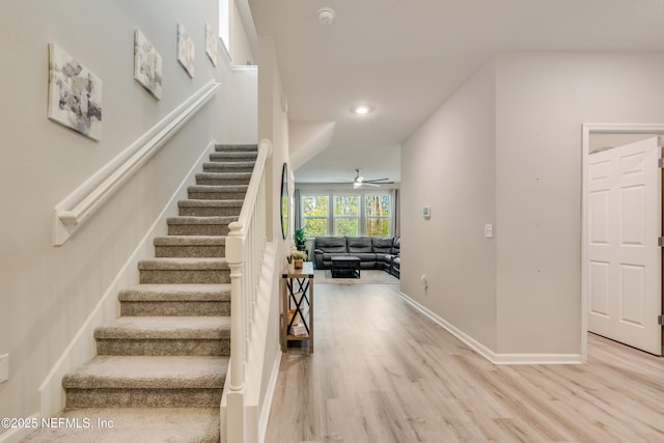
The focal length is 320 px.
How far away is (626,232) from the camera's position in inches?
126

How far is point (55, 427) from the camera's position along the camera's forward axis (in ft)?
4.80

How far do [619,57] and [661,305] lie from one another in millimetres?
2228

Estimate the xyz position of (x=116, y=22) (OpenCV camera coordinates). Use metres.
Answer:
(-1.45, -1.34, 2.14)

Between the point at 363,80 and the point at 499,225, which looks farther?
the point at 363,80

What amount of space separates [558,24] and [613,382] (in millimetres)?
2637

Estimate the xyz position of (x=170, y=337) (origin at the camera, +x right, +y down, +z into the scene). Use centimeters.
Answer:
(-95, 69, 188)

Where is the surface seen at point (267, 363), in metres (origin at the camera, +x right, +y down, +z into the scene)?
(-0.41, 0.90, 2.02)

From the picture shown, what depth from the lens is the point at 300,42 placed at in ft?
8.25

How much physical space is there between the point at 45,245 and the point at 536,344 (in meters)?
3.41

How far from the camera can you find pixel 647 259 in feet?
9.81

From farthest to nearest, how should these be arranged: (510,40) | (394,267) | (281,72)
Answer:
1. (394,267)
2. (281,72)
3. (510,40)

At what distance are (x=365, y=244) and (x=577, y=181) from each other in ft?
23.0

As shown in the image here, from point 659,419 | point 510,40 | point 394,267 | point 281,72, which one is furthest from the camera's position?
point 394,267

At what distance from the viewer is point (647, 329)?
2.95 meters

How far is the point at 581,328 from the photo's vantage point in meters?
2.61

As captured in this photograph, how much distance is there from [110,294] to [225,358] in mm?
883

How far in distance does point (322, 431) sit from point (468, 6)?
9.13 feet

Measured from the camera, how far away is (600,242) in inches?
137

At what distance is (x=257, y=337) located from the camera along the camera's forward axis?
1.81 metres

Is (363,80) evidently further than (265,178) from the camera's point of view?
Yes

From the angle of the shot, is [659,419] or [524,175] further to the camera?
[524,175]

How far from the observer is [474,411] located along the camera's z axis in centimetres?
196
